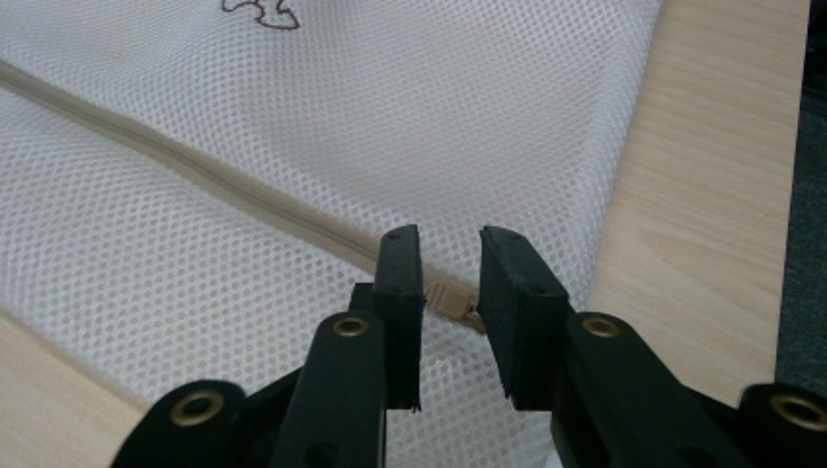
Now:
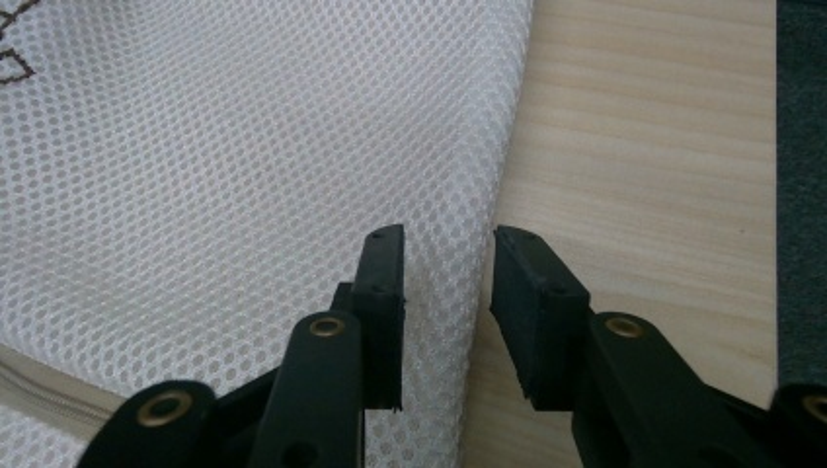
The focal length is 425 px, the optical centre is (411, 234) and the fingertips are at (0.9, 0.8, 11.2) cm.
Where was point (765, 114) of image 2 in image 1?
[789, 149]
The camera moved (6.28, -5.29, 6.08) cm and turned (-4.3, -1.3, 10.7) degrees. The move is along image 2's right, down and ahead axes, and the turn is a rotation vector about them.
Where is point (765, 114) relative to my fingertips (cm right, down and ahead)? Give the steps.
Same point in image 1: (789, 149)
Lens distortion: small
Corrected for the turn = (789, 149) rotated by (4.3, 1.3, -10.7) degrees = (790, 40)
Parallax in y = 40 - 114 = -74 px
Pixels from centre = 40 - 234 = -194 px
Depth = (focal length × move down - pixels from centre × move ahead) / parallax = (425 × (-5.29) - (-194) × 6.08) / (-74) = (-2248.25 - (-1179.52)) / (-74) = -1068.73 / (-74) = 14.4 cm
Right of the camera ≈ 12.1 cm
Down from the camera ≈ -4.2 cm
From the fingertips = (right, down, depth) - fingertips = (12.1, -4.2, 14.4) - (0.9, 0.8, 11.2) = (11.2, -5.0, 3.2) cm
Between the fingers? no
